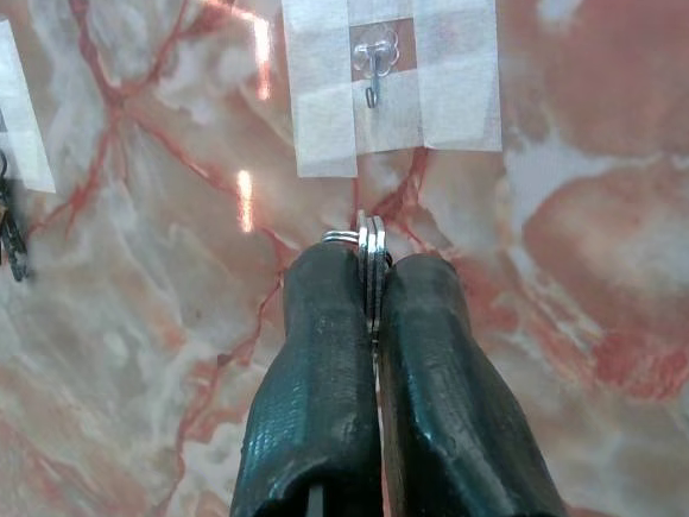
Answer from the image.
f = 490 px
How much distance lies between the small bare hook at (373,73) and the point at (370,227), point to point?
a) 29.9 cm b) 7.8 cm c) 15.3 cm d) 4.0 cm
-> c
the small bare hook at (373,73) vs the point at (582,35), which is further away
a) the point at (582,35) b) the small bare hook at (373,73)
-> b
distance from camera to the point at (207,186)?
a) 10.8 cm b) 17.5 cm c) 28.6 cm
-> c
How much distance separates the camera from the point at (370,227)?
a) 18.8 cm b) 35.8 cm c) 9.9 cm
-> c
